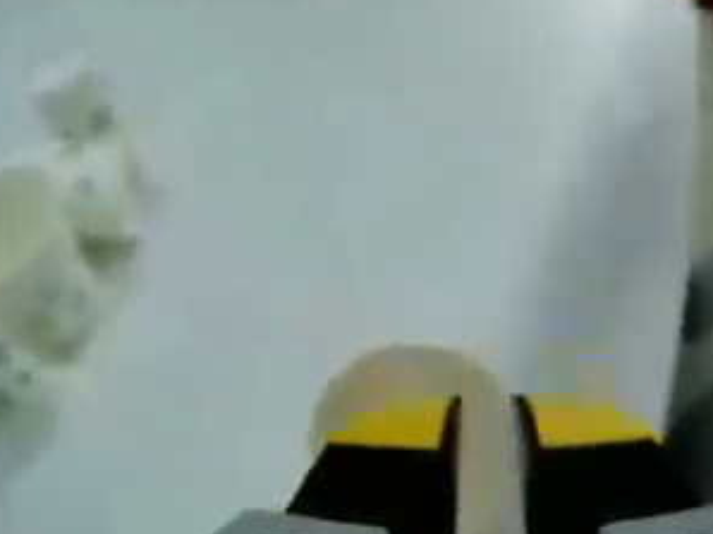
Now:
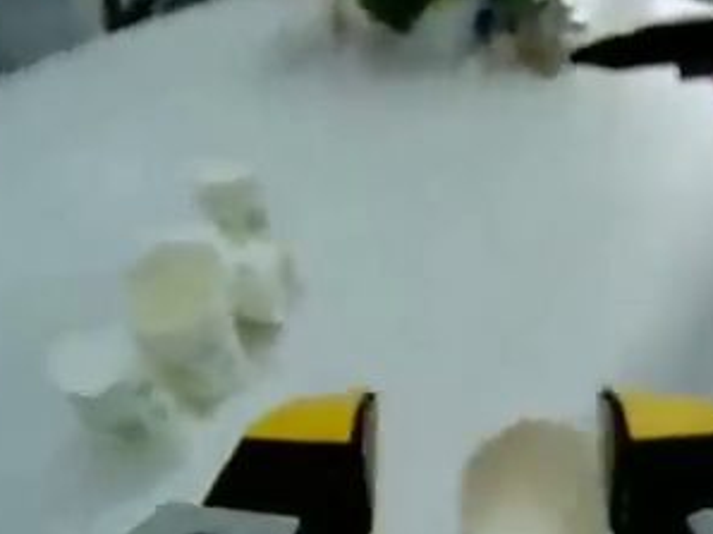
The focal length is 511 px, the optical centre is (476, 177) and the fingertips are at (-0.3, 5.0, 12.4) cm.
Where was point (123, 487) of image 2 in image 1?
out of view
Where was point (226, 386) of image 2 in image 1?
[82, 322]
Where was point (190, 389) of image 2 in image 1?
[48, 336]
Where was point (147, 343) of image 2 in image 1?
out of view
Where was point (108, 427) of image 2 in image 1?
out of view
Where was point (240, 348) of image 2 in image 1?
[90, 274]
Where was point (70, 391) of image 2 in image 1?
out of view
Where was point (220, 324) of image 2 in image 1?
[58, 256]
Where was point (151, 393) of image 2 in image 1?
[9, 356]
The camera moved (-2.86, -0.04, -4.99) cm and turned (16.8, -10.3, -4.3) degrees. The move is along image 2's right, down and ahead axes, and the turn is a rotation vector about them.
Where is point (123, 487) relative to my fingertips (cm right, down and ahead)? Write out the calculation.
Same point in image 1: out of view, so can't triangulate
Estimated depth ≈ 19.9 cm
Right of the camera ≈ -20.4 cm
Down from the camera ≈ 17.8 cm
Offset = (right, down, depth) − fingertips = (-20.4, 17.8, 19.9) − (-0.3, 5.0, 12.4) = (-20.1, 12.8, 7.5) cm
Is that point where the fingertips would close? no
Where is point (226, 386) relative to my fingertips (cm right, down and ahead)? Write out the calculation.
Same point in image 1: (82, 322)
Lens distortion: too large to triangulate
Estimated depth ≈ 26.9 cm
Right of the camera ≈ -15.5 cm
Down from the camera ≈ 12.9 cm
Offset = (right, down, depth) − fingertips = (-15.5, 12.9, 26.9) − (-0.3, 5.0, 12.4) = (-15.2, 7.9, 14.5) cm
Is that point where the fingertips would close? no
